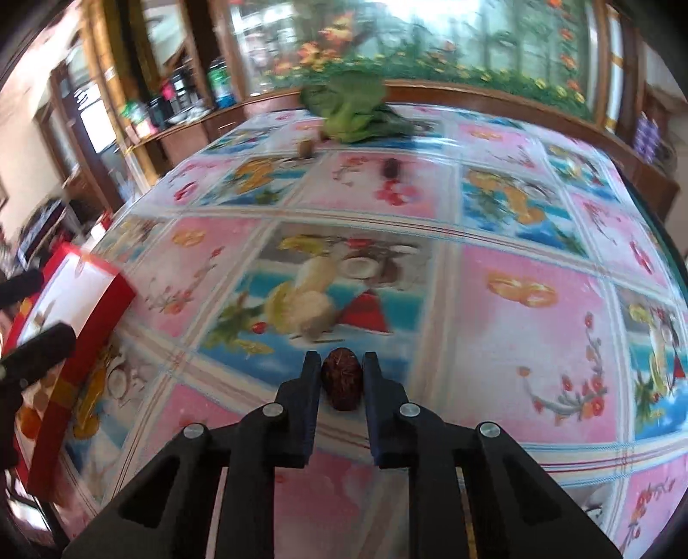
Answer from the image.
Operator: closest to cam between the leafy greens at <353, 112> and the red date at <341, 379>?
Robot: red date
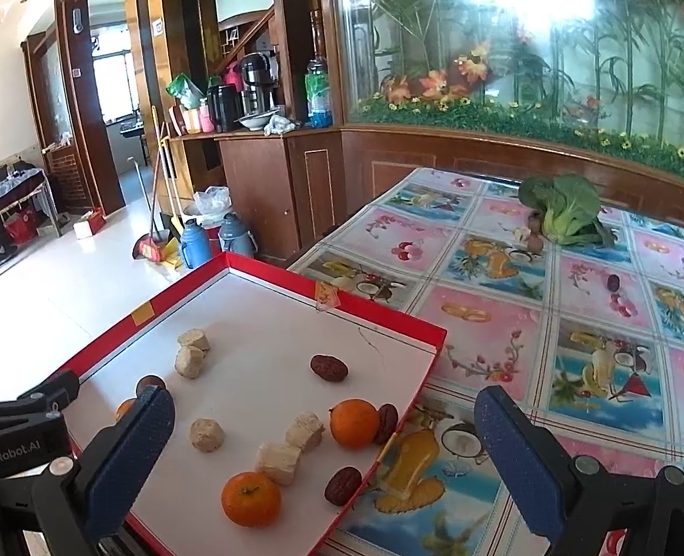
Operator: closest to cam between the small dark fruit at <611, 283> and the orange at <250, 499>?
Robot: orange
